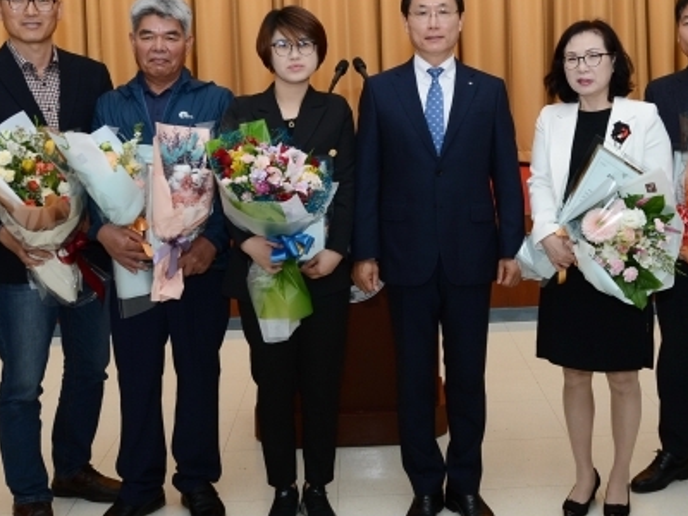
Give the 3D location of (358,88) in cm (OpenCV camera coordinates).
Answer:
(11, -121, 786)

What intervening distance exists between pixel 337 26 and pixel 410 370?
16.3ft

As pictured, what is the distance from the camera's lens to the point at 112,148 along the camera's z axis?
111 inches

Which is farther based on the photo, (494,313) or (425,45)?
(494,313)

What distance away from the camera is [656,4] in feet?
25.0

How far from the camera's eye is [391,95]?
2.97 meters

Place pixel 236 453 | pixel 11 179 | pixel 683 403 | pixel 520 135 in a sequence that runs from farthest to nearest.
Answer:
1. pixel 520 135
2. pixel 236 453
3. pixel 683 403
4. pixel 11 179

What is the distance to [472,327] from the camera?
3023 millimetres

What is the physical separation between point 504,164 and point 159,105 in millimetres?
965

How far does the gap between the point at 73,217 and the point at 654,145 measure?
5.03 feet

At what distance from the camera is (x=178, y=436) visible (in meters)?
3.24

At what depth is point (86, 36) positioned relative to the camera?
776 centimetres

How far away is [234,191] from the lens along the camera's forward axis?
8.99 feet

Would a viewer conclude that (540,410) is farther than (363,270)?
Yes

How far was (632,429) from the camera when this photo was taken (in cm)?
303

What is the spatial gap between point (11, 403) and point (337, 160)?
45.6 inches

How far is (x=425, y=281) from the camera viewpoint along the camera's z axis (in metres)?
2.96

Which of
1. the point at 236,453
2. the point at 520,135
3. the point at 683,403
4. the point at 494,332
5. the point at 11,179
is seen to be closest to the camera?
the point at 11,179

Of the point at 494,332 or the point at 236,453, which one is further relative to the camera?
the point at 494,332

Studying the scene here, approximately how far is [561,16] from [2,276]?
551 cm

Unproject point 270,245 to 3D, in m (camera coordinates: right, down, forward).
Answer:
(-0.19, -0.03, 2.87)

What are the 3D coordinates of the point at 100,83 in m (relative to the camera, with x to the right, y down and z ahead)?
(-0.70, -0.51, 3.27)

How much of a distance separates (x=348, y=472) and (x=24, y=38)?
66.2 inches
